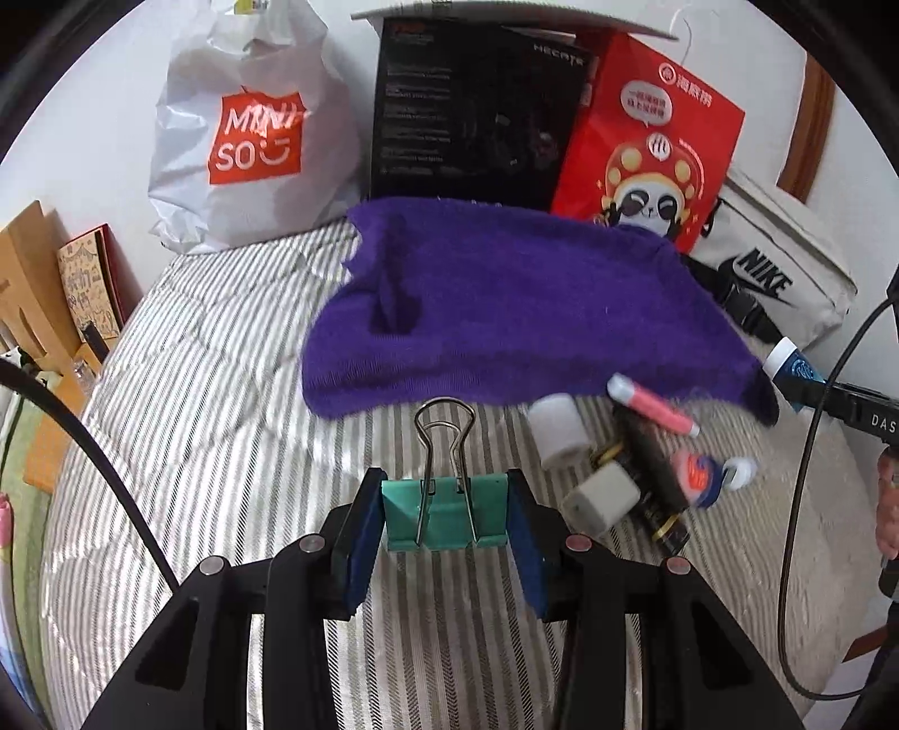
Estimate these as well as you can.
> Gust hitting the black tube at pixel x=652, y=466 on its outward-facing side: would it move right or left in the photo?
left
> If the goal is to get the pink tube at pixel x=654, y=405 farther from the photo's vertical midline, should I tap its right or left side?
left
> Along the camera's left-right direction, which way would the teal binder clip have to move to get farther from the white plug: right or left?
left
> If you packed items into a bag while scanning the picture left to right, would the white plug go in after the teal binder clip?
yes
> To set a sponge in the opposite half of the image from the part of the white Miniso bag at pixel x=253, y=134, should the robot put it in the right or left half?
right
